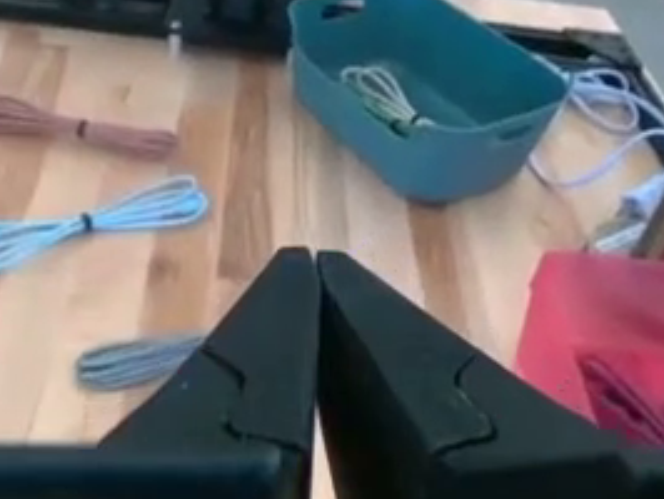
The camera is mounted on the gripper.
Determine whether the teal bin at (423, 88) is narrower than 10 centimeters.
No.

